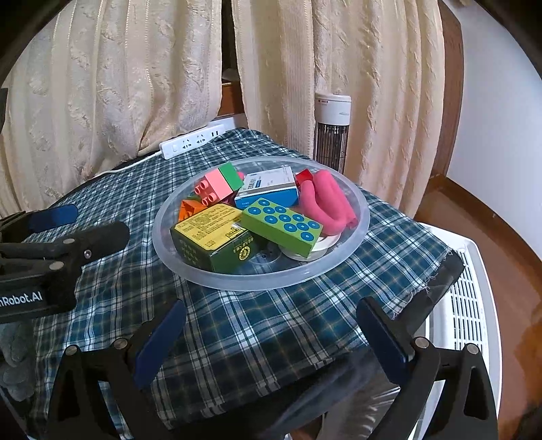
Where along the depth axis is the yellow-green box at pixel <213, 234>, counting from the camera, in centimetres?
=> It's 16.4 cm away.
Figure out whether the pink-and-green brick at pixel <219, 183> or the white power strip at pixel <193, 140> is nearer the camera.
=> The nearer one is the pink-and-green brick.
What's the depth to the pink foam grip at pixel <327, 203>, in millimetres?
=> Depth: 183 mm.
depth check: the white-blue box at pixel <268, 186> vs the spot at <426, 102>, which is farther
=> Probably the spot at <426, 102>.
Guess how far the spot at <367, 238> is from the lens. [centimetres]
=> 20.1 cm, roughly.
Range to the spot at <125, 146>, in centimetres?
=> Roughly 42.1 cm.
